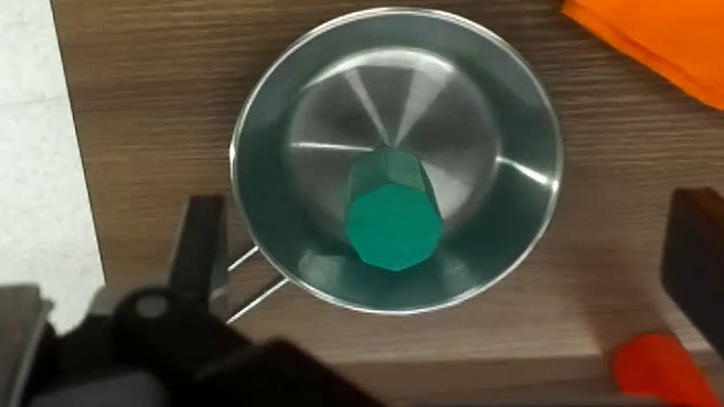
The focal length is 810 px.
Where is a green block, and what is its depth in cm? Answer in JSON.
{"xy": [395, 218], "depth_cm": 31.4}
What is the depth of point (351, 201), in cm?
32.3
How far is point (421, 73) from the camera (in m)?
0.340
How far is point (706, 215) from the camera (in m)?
0.145
